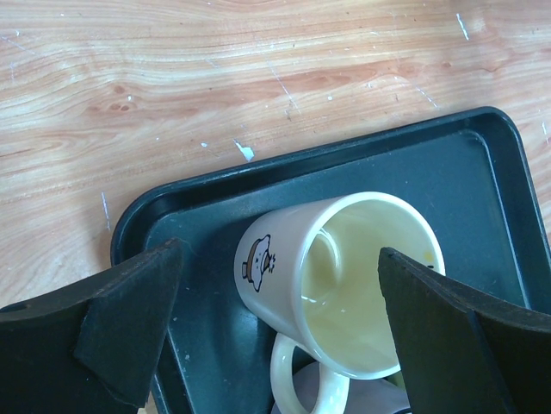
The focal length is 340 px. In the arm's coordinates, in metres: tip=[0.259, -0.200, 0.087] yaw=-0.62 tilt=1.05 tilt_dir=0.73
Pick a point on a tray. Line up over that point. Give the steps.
Tray: pixel (458, 166)
Where the gripper would land: (279, 251)
Error right in the image ≈ 0.199 m
Error up in the image ≈ 0.082 m
Image right, in the arm's axes = (cos(yaw), sin(yaw)) = (cos(-0.62), sin(-0.62)) = (0.814, -0.581)
Image up, in the arm's axes = (-sin(yaw), cos(yaw)) = (0.581, 0.814)
Move = error right * image right + error up * image up = 0.199 * (0.814, -0.581) + 0.082 * (0.581, 0.814) = (0.210, -0.049) m
Target = tip + move = (0.259, -0.200) + (0.210, -0.049) = (0.469, -0.249) m
Distance to move = sqrt(0.210^2 + (-0.049)^2) = 0.216 m
Already lined up (within 0.02 m)? 0.216 >= 0.02, so no
